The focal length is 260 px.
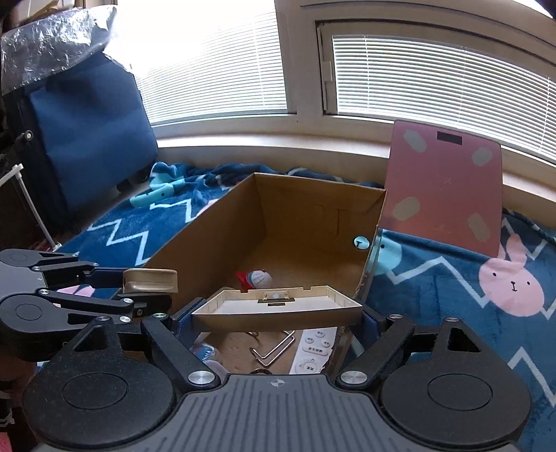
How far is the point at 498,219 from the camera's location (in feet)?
1.197

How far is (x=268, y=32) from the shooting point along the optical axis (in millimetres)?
525

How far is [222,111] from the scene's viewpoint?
29.76 inches

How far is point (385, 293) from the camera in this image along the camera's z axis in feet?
1.136

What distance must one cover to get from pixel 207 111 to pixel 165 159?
22.6 centimetres

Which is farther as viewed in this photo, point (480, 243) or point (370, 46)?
point (370, 46)

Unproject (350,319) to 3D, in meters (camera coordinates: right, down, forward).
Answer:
(0.033, 0.035, 0.109)

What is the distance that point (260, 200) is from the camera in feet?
1.418

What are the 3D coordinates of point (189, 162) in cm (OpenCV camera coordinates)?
(-28.4, -25.4, 78.8)

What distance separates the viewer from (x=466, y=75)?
1.213ft

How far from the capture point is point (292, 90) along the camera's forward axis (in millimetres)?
600

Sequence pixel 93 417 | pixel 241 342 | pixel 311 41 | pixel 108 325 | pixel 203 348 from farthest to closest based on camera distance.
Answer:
1. pixel 311 41
2. pixel 241 342
3. pixel 203 348
4. pixel 108 325
5. pixel 93 417

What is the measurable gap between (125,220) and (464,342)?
0.727 m

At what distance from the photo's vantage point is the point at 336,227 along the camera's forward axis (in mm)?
387

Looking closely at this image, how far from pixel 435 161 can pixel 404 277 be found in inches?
10.26

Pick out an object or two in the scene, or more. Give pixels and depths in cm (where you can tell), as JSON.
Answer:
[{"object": "pink bathroom scale", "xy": [445, 188], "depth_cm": 42.1}, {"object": "open cardboard box", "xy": [313, 198], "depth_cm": 37.6}, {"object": "shallow white tray-like lid", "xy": [276, 306]}]

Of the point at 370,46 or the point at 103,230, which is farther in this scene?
the point at 103,230

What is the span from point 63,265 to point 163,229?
0.406 metres
